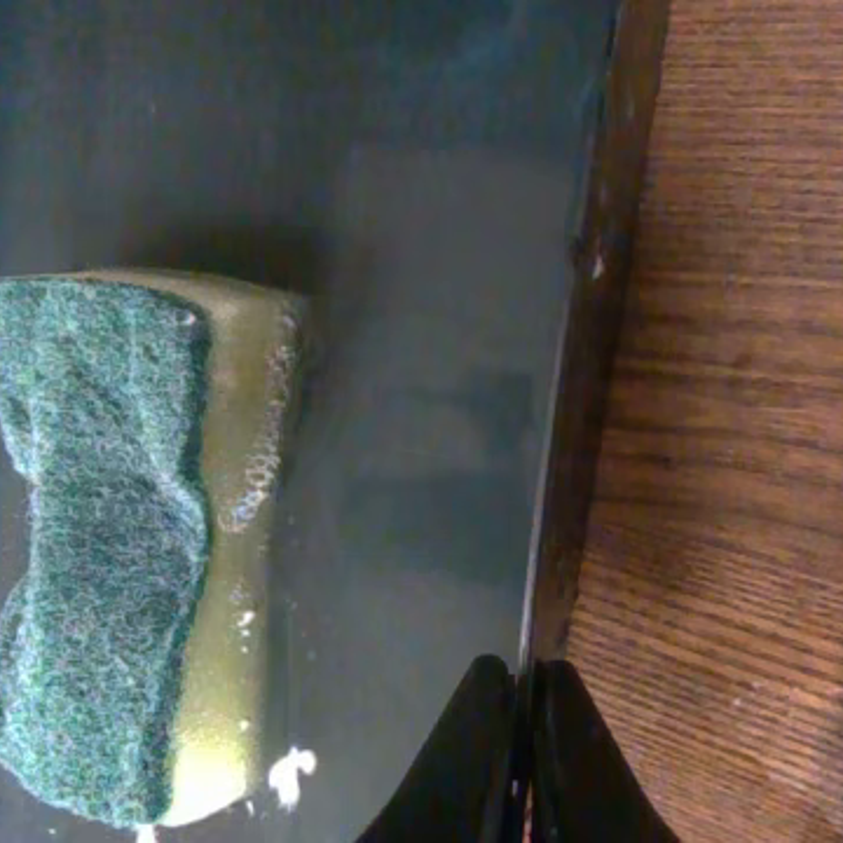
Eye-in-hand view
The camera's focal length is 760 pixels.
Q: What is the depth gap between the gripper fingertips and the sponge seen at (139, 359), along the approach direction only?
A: about 1.7 inches
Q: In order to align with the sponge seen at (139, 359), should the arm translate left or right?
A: left
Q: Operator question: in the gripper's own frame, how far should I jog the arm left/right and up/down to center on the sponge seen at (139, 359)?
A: left by 2.5 inches and up by 1.1 inches
